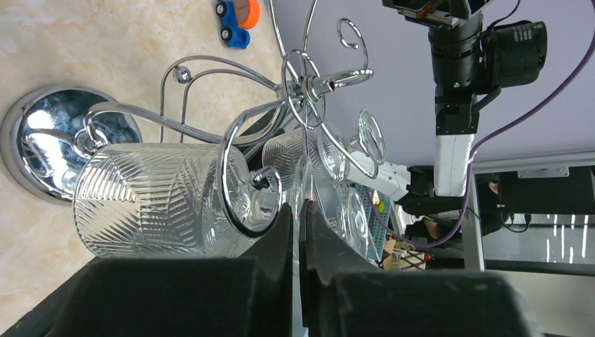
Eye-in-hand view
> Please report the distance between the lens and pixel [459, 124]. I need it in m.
0.433 meters or so.
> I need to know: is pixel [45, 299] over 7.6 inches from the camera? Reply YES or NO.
YES
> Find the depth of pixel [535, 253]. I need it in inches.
Roughly 156.4 inches.
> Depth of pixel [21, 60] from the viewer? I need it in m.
0.332 meters or so.
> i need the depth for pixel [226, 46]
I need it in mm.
Depth: 620 millimeters.
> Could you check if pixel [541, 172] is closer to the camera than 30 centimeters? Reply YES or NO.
NO
